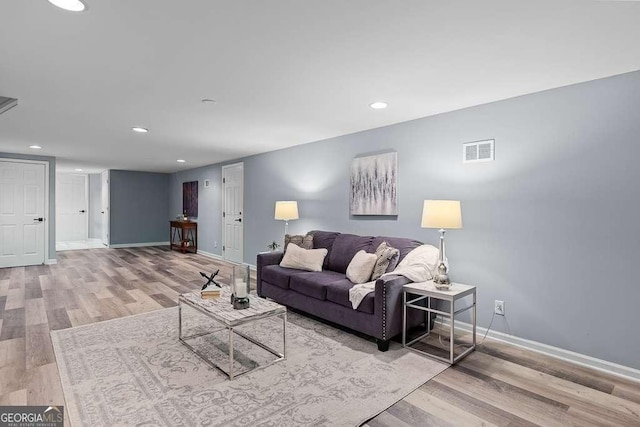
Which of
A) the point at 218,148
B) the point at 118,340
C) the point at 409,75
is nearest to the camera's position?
the point at 409,75

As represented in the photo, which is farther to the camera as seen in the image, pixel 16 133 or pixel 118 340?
pixel 16 133

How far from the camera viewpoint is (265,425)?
1.90m

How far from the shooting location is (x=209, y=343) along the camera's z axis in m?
3.03

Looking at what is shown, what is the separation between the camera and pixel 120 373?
8.08 ft

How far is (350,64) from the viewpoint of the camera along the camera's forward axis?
93.6 inches

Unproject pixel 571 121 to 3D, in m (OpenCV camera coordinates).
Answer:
(2.04, -0.74, 2.70)

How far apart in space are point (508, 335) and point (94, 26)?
387 cm

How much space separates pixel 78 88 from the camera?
2863 mm

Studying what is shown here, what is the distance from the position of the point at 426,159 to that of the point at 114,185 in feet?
28.7

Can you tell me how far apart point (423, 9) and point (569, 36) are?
3.19 feet

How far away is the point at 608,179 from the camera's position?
8.32 feet

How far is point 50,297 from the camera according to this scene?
4398 mm

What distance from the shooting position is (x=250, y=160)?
6484 millimetres

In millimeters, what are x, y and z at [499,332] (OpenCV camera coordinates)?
(1671, 1108, 3107)

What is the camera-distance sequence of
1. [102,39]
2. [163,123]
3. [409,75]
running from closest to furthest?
[102,39]
[409,75]
[163,123]

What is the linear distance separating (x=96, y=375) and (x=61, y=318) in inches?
65.9

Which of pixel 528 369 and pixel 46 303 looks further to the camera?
pixel 46 303

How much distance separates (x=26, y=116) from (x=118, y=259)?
14.1 ft

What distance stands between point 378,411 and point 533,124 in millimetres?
2630

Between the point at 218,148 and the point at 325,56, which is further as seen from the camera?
the point at 218,148

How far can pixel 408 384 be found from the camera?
7.72 ft

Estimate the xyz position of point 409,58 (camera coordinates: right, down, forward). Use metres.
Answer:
(0.61, -1.06, 2.28)
